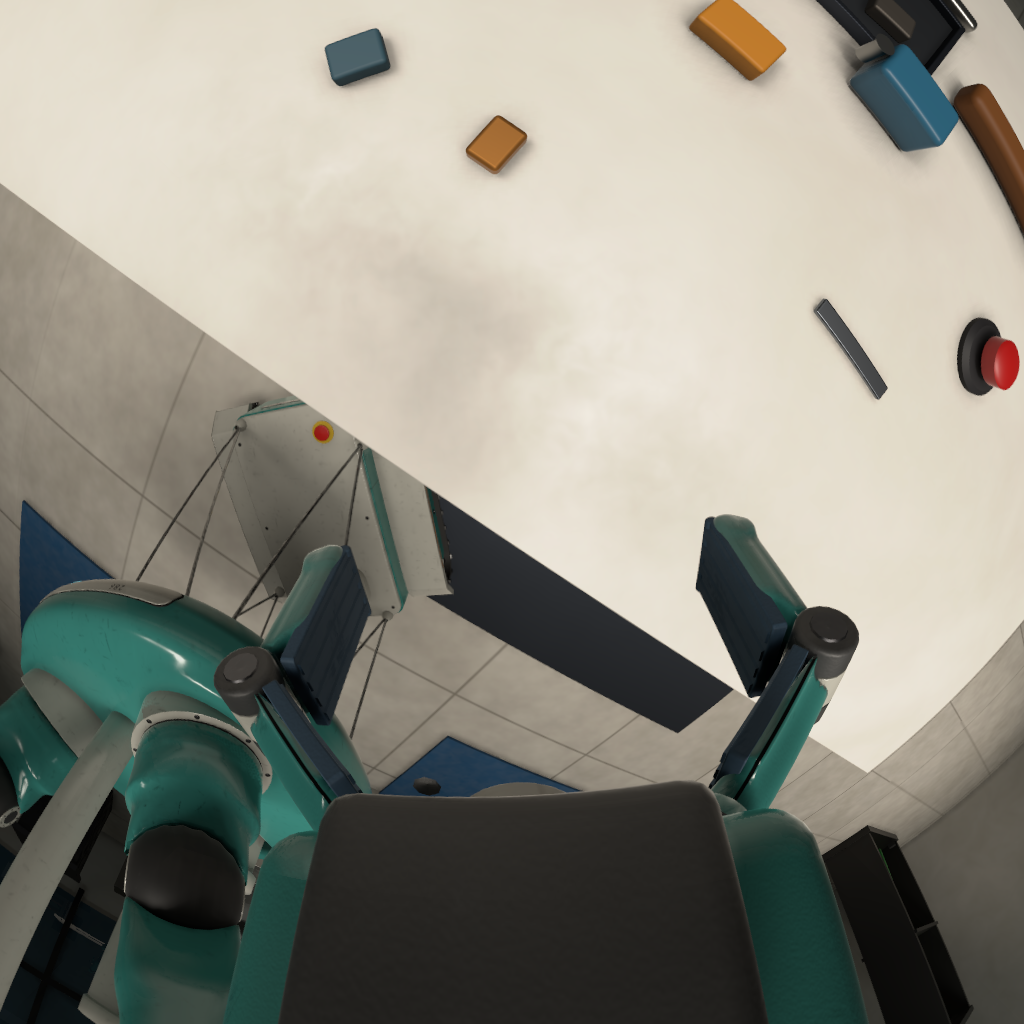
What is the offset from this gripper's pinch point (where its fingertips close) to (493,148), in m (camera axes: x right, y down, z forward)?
(-0.018, -0.276, 0.153)

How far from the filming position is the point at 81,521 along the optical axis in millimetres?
1262

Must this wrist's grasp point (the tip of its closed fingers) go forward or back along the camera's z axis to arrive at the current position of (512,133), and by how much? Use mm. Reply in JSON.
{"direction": "forward", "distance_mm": 148}

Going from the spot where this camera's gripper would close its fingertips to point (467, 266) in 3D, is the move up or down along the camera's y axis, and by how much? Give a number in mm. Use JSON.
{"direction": "up", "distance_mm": 202}

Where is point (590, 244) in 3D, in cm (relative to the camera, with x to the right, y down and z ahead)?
(6.0, -20.4, 33.7)

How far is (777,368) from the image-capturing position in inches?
14.92

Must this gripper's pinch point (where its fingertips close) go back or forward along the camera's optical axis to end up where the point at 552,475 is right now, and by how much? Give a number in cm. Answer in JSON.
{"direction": "forward", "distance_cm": 28.5}

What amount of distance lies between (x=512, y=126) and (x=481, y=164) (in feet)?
0.123

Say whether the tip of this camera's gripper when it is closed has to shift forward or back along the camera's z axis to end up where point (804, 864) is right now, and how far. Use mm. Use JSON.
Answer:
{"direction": "back", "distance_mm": 97}

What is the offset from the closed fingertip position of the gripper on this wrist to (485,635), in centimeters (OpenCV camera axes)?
(-8.4, 35.6, 132.0)

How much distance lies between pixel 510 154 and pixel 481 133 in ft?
0.089

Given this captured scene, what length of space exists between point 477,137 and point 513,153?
2.9 cm

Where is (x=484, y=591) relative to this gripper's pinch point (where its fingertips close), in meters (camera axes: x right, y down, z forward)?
(-0.081, 0.205, 1.223)

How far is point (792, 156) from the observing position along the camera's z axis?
0.967 feet

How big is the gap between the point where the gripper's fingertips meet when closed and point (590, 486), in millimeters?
299

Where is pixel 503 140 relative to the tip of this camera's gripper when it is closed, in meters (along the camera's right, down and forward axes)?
(-0.011, -0.282, 0.150)

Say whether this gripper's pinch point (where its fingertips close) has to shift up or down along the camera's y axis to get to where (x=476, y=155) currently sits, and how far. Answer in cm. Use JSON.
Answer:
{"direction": "up", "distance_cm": 27.1}

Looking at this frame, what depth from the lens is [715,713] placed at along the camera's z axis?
166.3 centimetres

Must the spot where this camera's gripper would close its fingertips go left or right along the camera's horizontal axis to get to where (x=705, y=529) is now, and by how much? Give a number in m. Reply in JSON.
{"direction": "right", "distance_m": 0.047}

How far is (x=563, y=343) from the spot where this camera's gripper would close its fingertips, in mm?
281
